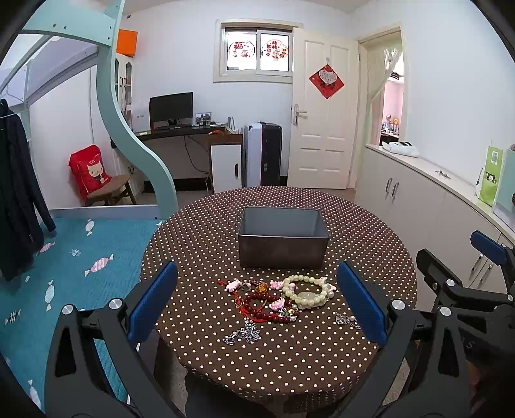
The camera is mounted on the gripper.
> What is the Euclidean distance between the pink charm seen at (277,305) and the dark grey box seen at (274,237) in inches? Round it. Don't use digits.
four inches
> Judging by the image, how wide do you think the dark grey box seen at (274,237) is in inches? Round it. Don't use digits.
five inches
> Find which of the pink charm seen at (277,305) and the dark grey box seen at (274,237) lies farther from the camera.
the dark grey box
